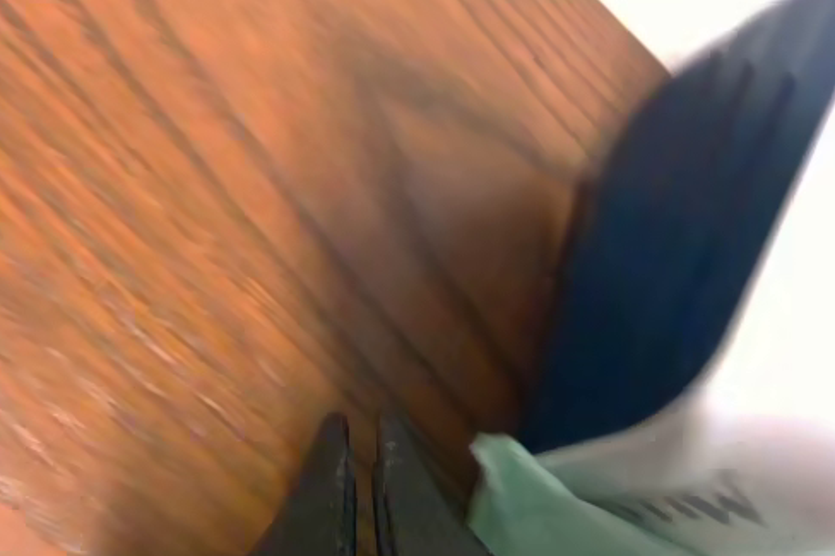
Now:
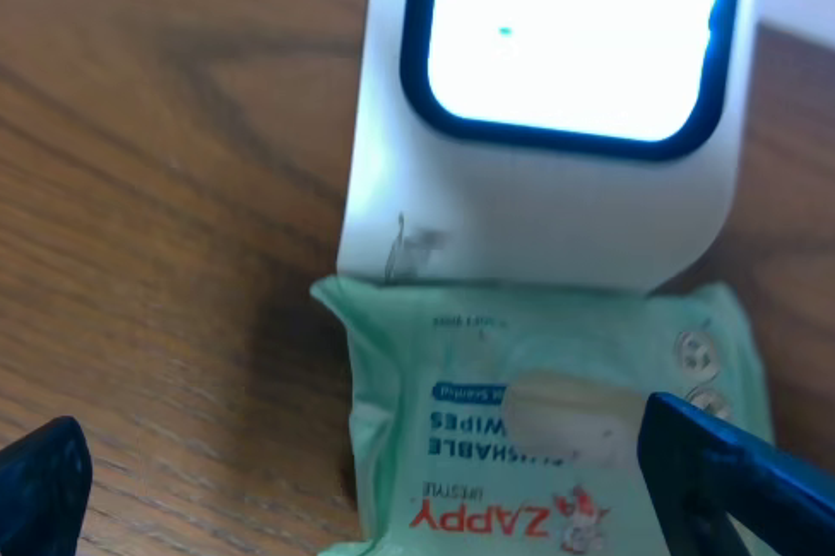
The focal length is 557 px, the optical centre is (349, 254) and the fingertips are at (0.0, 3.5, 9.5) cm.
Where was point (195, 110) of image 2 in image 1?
[356, 144]
